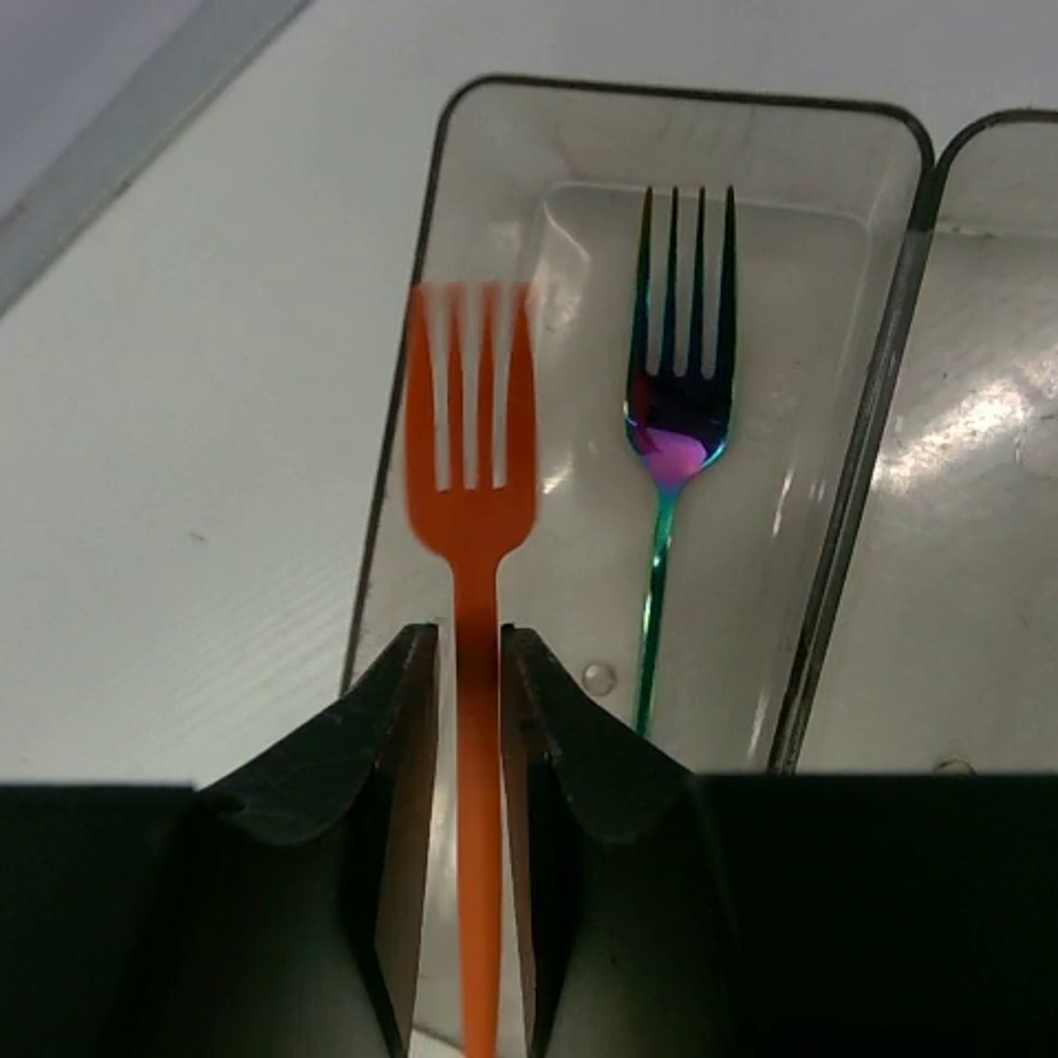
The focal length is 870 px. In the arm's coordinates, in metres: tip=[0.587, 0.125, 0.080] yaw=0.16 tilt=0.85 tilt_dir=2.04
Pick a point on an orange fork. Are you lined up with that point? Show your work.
Orange fork: pixel (470, 523)
Spot straight below the gripper: (466, 646)
Error right in the picture ~ 0.002 m
Error up in the picture ~ 0.021 m
Picture right, in the arm's axes = (cos(yaw), sin(yaw)) = (cos(0.16), sin(0.16)) = (0.987, 0.159)
Picture up, in the arm's axes = (-sin(yaw), cos(yaw)) = (-0.159, 0.987)
Move = error right * picture right + error up * picture up = 0.002 * (0.987, 0.159) + 0.021 * (-0.159, 0.987) = (-0.001, 0.021) m
Target = tip + move = (0.587, 0.125) + (-0.001, 0.021) = (0.586, 0.146) m
Distance to move = sqrt((-0.001)**2 + 0.021**2) = 0.021 m
Lined up (within 0.02 m)? 0.021 >= 0.02, so no
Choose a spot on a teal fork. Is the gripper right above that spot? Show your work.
Teal fork: pixel (677, 408)
Spot straight below the gripper: (466, 646)
Error right in the picture ~ 0.028 m
Error up in the picture ~ 0.043 m
Picture right, in the arm's axes = (cos(yaw), sin(yaw)) = (cos(0.16), sin(0.16)) = (0.987, 0.159)
Picture up, in the arm's axes = (-sin(yaw), cos(yaw)) = (-0.159, 0.987)
Move = error right * picture right + error up * picture up = 0.028 * (0.987, 0.159) + 0.043 * (-0.159, 0.987) = (0.021, 0.047) m
Target = tip + move = (0.587, 0.125) + (0.021, 0.047) = (0.608, 0.172) m
Distance to move = sqrt(0.021**2 + 0.047**2) = 0.051 m
Lined up (within 0.02 m)? 0.051 >= 0.02, so no
